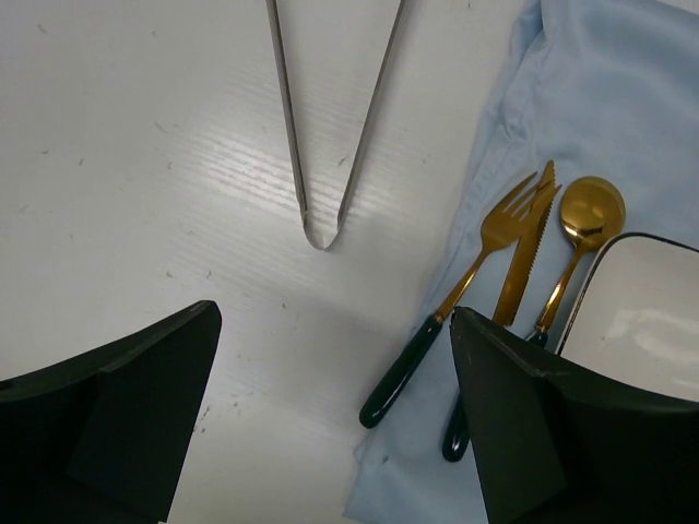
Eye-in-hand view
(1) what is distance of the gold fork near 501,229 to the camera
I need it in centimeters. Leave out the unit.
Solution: 25.6
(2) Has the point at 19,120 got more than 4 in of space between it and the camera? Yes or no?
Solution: Yes.
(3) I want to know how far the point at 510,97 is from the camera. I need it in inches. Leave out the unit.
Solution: 9.7
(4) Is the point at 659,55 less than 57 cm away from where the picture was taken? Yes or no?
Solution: Yes.
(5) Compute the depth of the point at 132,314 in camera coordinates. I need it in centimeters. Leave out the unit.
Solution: 27.5
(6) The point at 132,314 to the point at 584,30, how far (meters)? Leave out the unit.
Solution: 0.322
